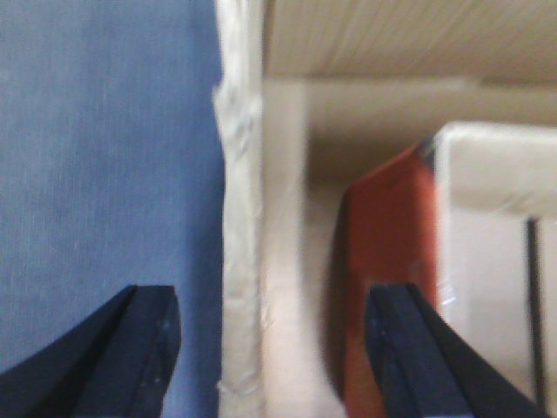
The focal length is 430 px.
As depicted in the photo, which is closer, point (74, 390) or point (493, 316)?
point (74, 390)

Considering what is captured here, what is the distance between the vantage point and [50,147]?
0.275 meters

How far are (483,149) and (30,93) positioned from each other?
26.5 centimetres

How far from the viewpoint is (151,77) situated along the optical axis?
11.14 inches

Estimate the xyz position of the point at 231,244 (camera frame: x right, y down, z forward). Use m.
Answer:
(-0.009, 0.014, 0.107)

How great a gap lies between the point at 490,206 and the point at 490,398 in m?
0.211

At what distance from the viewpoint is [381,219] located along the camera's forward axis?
203 mm

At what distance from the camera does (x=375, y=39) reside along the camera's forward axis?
23.9cm

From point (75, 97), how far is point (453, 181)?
9.13 inches

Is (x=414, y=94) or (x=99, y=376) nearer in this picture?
(x=99, y=376)

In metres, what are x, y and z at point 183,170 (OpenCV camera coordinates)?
(-0.053, -0.012, 0.271)

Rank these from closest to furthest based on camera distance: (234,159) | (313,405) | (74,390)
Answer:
(74,390) < (234,159) < (313,405)

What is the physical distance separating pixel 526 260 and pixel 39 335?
0.981 feet

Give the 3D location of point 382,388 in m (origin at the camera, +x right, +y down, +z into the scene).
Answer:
(0.024, 0.042, 0.092)

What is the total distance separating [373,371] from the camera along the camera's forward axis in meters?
0.100

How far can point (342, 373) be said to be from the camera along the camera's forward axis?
0.880ft

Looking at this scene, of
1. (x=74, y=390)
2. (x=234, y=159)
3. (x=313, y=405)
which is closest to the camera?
(x=74, y=390)

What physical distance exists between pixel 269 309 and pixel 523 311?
153mm

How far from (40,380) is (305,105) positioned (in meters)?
0.244

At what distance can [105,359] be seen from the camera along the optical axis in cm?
8.2

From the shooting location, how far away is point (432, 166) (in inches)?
6.04

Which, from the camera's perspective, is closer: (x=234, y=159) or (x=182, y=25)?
(x=234, y=159)

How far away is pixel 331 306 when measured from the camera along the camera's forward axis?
0.867ft
